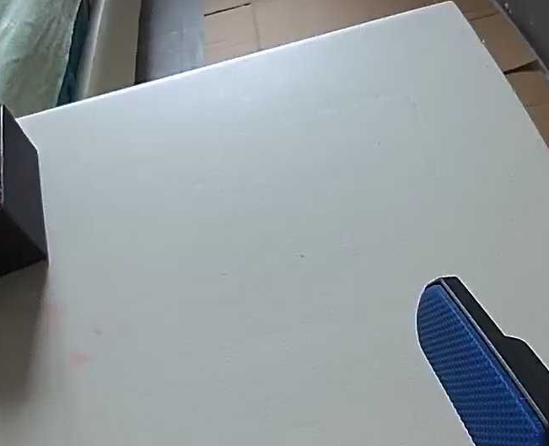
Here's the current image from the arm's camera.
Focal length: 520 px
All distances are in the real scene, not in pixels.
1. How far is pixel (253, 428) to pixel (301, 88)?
9.3 inches.
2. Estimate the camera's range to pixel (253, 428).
9.7 inches.
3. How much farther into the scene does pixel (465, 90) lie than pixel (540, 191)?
2.1 inches.
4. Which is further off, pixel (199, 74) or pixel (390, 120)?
Pixel (199, 74).
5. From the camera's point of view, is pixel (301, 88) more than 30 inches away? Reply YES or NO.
NO.
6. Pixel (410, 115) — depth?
13.1 inches.
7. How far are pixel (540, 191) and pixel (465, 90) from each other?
3.7 inches.
